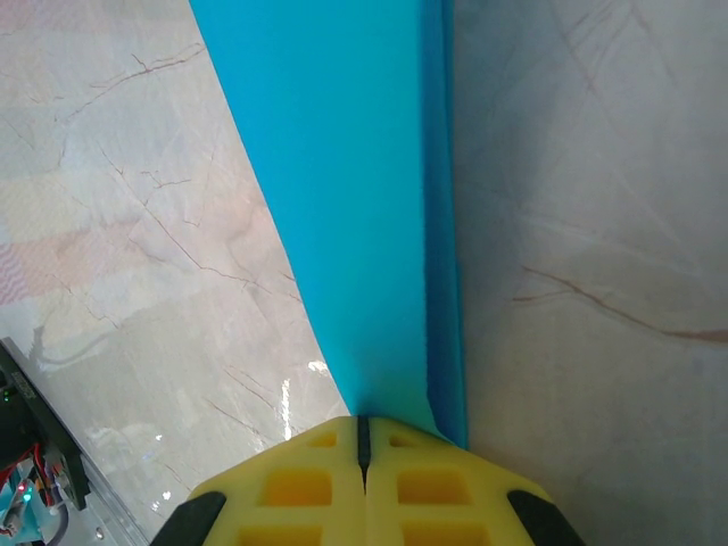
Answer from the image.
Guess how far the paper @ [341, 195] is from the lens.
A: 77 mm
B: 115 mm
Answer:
A
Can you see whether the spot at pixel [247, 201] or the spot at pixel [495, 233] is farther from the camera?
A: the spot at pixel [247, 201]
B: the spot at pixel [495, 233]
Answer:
A
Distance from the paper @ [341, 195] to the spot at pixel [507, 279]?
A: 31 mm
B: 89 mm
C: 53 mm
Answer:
A
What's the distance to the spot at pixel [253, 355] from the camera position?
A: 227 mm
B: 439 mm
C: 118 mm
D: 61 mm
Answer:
C
